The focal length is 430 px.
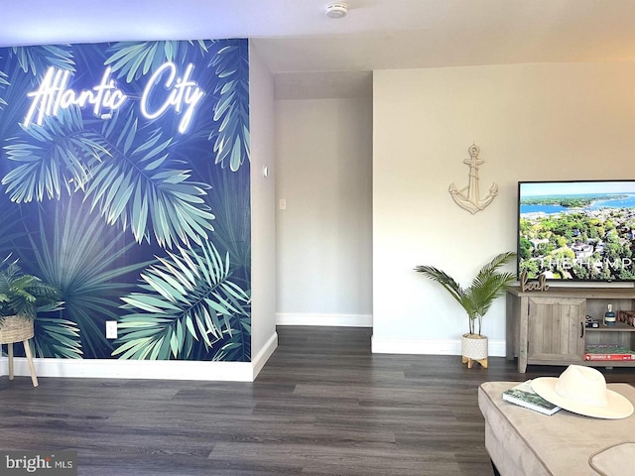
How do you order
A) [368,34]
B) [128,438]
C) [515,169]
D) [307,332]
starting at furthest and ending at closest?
[307,332] > [515,169] > [368,34] > [128,438]

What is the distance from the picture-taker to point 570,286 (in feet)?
11.8

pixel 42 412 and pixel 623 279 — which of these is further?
pixel 623 279

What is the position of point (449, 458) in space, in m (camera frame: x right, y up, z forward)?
(0.66, -1.10, 2.13)

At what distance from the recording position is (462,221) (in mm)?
3793

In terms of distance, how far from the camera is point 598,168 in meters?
3.63

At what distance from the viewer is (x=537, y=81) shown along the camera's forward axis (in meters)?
3.65

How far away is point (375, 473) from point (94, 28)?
127 inches

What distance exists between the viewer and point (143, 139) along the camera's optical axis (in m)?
3.18

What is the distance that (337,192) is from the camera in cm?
487

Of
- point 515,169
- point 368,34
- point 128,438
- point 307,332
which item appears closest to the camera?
point 128,438

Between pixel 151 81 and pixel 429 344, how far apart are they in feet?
10.3

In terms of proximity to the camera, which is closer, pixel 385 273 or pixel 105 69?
pixel 105 69

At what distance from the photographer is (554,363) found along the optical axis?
333cm

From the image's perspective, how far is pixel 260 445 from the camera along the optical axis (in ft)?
7.41

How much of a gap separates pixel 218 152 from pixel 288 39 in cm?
96

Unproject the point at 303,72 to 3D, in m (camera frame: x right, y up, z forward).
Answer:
(-0.13, 1.48, 3.85)

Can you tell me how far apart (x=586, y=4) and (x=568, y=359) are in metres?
2.48

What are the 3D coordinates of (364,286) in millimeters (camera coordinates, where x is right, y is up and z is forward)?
(536, -547, 4883)

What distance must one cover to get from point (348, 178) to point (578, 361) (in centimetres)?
278

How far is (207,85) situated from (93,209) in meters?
1.26

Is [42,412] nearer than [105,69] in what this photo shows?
Yes

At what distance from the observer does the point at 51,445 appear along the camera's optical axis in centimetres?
226
